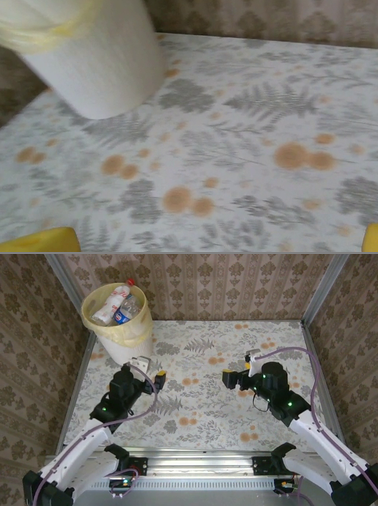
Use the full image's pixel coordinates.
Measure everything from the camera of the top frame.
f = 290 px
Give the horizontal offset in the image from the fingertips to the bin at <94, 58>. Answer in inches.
Maybe 7.5 inches to the left.
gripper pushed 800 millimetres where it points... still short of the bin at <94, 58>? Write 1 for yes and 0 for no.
0
